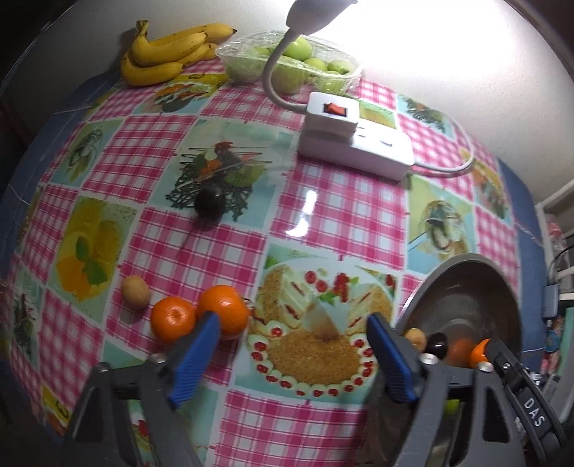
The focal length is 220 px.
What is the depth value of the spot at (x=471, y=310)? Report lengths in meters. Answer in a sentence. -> The z-distance from the camera to the spot at (x=471, y=310) is 0.17 m.
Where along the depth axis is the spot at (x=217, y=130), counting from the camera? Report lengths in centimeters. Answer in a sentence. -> The estimated depth of the spot at (x=217, y=130) from the camera is 20 cm.
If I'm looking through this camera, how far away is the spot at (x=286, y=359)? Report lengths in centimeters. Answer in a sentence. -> Looking through the camera, the spot at (x=286, y=359) is about 15 cm away.
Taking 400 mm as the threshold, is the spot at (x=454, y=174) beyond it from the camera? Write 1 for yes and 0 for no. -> 0
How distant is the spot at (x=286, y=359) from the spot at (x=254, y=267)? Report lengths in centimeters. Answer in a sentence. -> The segment joining the spot at (x=254, y=267) and the spot at (x=286, y=359) has a length of 7 cm.
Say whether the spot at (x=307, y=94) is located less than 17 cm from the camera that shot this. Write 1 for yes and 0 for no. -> 0
